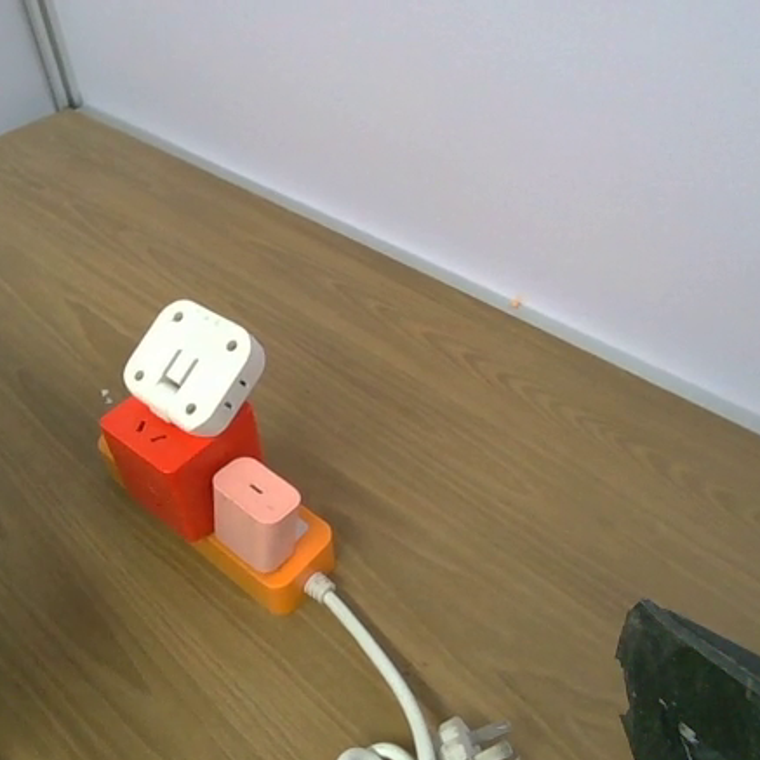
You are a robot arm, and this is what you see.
<question>After a vertical flip of this frame, where would the white plug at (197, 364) appear: left or right?</question>
<answer>Left</answer>
<question>If the image were mistakenly rotated a full 360 degrees, which side of centre would the white plug land on, left or right?</question>
<answer>Left</answer>
<question>With y measured upward from the image's bottom edge, is the y of the white plug less than the y of the pink cube at (254, 500)?</question>
<answer>No</answer>
<question>If the image were mistakenly rotated a full 360 degrees, which side of centre would the pink cube at (254, 500) land on, right or left?</question>
<answer>Left</answer>
